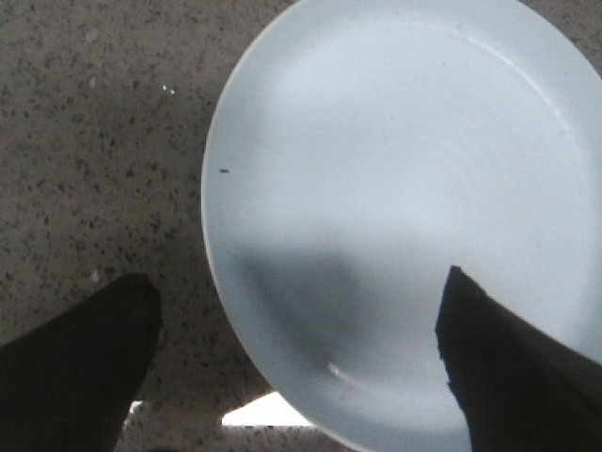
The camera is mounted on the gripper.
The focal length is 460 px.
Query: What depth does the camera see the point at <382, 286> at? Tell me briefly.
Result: Its depth is about 0.191 m.
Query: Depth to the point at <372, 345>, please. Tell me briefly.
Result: The point at <372, 345> sits about 0.186 m away.
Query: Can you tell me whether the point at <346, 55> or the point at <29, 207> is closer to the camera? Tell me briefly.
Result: That would be the point at <29, 207>.
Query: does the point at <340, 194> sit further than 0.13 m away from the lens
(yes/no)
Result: Yes.
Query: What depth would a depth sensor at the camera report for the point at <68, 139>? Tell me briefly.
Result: Looks like 0.175 m.
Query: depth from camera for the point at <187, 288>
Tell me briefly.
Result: About 0.175 m from the camera.
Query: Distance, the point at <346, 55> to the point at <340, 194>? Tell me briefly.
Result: Best guess: 0.059 m.
